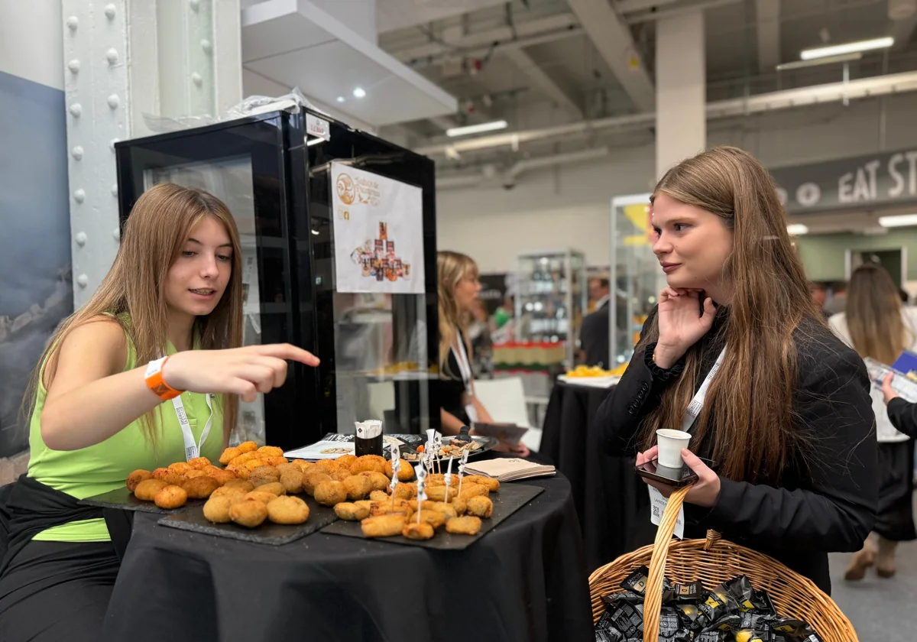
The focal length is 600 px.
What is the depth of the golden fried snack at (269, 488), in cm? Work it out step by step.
Edges: (255, 487), (285, 494)
Real size ≈ 6.1 cm
Size in pixels = sqrt((285 - 255)^2 + (494 - 487)^2) = 31 px
Distance = focal length * real size / size in pixels = 600 * 6.1 / 31 = 118.1 cm
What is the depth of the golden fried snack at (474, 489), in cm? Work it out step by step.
Edges: (461, 490), (489, 494)
Real size ≈ 5.7 cm
Size in pixels = sqrt((489 - 461)^2 + (494 - 490)^2) = 28 px
Distance = focal length * real size / size in pixels = 600 * 5.7 / 28 = 122.1 cm
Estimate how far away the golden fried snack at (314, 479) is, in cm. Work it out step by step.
Edges: (303, 490), (326, 468)
Real size ≈ 6.7 cm
Size in pixels = sqrt((326 - 303)^2 + (490 - 468)^2) = 32 px
Distance = focal length * real size / size in pixels = 600 * 6.7 / 32 = 125.6 cm
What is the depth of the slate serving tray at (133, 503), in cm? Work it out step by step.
Edges: (81, 500), (202, 503)
Real size ≈ 25.2 cm
Size in pixels = sqrt((202 - 81)^2 + (503 - 500)^2) = 121 px
Distance = focal length * real size / size in pixels = 600 * 25.2 / 121 = 125.0 cm
